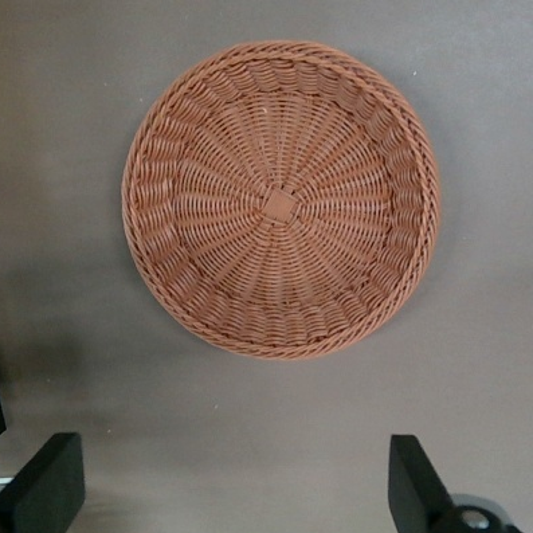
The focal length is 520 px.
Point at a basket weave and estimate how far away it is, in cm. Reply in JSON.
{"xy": [282, 188], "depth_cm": 51.3}
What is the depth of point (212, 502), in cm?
63.0
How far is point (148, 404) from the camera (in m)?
0.602
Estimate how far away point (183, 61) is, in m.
0.501
